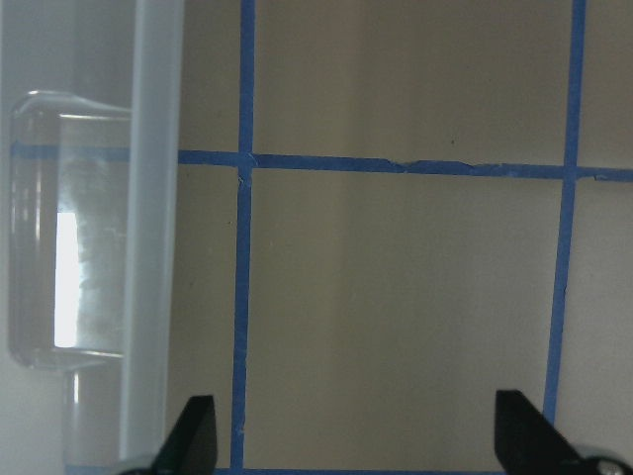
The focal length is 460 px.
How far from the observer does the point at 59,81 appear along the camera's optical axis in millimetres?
319

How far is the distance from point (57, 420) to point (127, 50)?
27.6cm

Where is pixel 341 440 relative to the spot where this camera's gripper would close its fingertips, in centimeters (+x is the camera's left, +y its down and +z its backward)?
(-0.4, 9.8, -19.1)

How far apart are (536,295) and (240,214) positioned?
229mm

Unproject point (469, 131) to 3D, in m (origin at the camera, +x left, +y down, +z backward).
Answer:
(-0.106, -0.075, -0.331)

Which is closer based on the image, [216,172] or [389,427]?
[216,172]

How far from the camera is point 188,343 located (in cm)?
34.0

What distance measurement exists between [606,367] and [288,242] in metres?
0.263

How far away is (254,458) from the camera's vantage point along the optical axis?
35.0cm

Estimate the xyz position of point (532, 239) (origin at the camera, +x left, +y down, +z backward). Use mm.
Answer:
(-156, 4, -340)

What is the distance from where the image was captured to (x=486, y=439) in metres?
0.354

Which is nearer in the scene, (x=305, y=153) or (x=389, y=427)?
(x=305, y=153)

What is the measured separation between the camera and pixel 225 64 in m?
0.321

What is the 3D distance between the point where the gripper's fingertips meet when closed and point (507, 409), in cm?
5.1

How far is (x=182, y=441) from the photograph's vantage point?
117mm

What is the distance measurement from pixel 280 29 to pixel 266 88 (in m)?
0.042

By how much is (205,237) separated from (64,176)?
10.8 centimetres

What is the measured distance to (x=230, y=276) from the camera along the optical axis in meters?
0.336

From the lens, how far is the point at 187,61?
320mm

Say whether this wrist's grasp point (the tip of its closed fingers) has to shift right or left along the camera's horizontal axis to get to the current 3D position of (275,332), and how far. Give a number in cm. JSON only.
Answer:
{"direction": "left", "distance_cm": 4.6}

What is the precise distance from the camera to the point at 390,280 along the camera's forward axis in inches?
13.37

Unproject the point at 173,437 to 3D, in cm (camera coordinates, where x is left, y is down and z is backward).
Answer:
(3.9, 5.3, -11.9)

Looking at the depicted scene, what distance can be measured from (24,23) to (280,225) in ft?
0.740

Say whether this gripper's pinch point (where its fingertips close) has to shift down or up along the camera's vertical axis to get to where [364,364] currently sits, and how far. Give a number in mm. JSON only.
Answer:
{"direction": "down", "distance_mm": 38}
